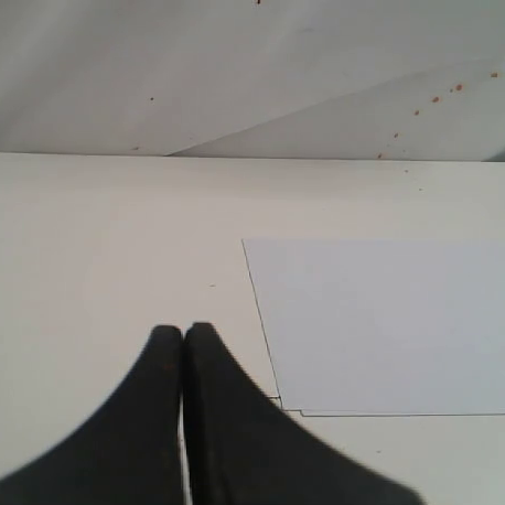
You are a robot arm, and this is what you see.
The distance from the fingertips to the paper near column 397, row 328 is 0.362 m.
